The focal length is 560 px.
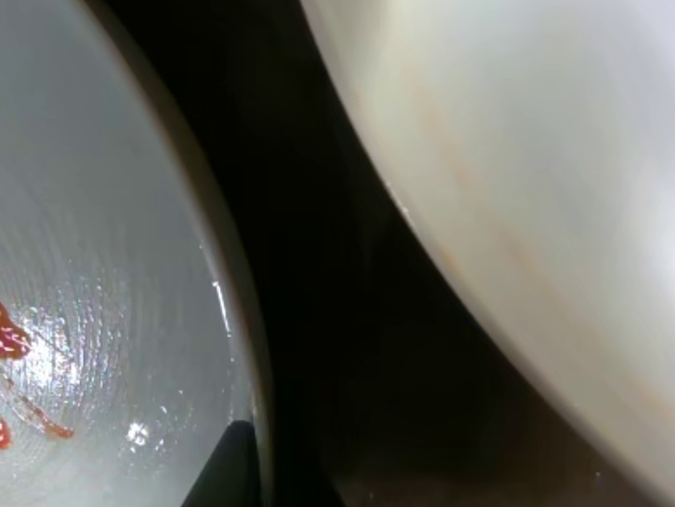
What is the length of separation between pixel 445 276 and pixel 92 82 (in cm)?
6.8

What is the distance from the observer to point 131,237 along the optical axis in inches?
3.97

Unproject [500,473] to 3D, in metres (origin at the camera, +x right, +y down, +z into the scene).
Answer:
(0.027, 0.036, 0.098)

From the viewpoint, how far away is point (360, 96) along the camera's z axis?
3.41 inches

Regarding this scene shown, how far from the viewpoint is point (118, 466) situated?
0.12 meters

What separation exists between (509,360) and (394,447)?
2.5 centimetres

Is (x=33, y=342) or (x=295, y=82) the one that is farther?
(x=33, y=342)

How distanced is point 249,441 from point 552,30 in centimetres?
7.1

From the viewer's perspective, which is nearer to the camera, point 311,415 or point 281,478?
point 281,478

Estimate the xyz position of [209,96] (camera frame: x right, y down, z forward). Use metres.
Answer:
(-0.022, -0.026, 0.092)

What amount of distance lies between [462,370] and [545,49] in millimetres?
50

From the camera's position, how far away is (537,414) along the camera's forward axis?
0.09 meters

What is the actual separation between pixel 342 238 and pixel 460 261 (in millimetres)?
19

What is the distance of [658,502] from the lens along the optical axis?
9.1 centimetres

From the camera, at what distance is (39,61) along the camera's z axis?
0.09 metres

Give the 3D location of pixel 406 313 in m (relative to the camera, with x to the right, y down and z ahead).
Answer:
(0.011, 0.010, 0.095)

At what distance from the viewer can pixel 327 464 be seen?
107 millimetres

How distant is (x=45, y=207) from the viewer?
0.10m

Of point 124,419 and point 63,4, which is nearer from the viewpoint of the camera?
point 63,4

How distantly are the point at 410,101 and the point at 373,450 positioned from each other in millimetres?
60

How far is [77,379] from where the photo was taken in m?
0.12
